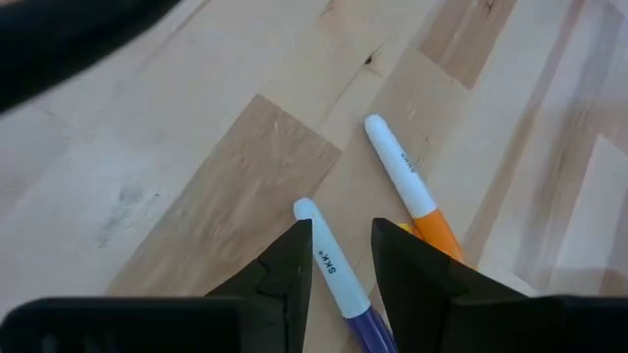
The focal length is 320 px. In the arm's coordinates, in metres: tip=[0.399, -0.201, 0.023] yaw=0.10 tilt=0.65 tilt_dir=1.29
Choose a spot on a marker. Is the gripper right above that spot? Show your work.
Marker: at (365, 322)
Spot straight below the gripper: (326, 238)
Gap right in the picture ~ 0.016 m
Gap up in the picture ~ -0.033 m
Picture right, in the arm's axes = (cos(yaw), sin(yaw)) = (cos(0.10), sin(0.10)) = (0.995, 0.100)
Picture up, in the arm's axes = (-sin(yaw), cos(yaw)) = (-0.100, 0.995)
Move = gap right * picture right + gap up * picture up = 0.016 * (0.995, 0.100) + (-0.033) * (-0.100, 0.995) = (0.019, -0.031) m
New position = tip + move = (0.399, -0.201) + (0.019, -0.031) = (0.418, -0.232) m
Distance to move = sqrt(0.019**2 + (-0.031)**2) = 0.036 m
Lined up (within 0.02 m)? 0.036 >= 0.02, so no
